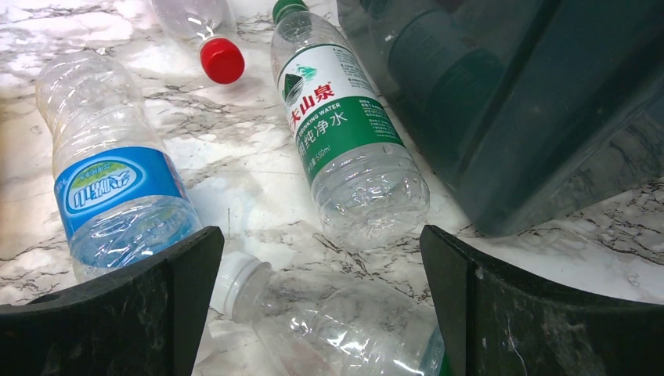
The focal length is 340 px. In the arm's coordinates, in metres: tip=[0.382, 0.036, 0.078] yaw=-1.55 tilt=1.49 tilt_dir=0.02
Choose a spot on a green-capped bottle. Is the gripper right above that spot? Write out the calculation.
Green-capped bottle: at (369, 189)
Where the gripper would land: (324, 284)
Offset right in the picture ≈ 0.026 m
Offset up in the picture ≈ 0.028 m
Picture right, in the arm's axes = (cos(yaw), sin(yaw)) = (cos(-1.55), sin(-1.55)) = (0.021, -1.000)
Picture up, in the arm's axes = (-sin(yaw), cos(yaw)) = (1.000, 0.021)
Move = offset right × picture right + offset up × picture up = 0.026 × (0.021, -1.000) + 0.028 × (1.000, 0.021) = (0.029, -0.025) m
Target = tip + move = (0.382, 0.036) + (0.029, -0.025) = (0.411, 0.011) m
Length of the move = √(0.029² + (-0.025)²) = 0.038 m
Lined up (within 0.02 m)? 0.038 ≥ 0.02, so no
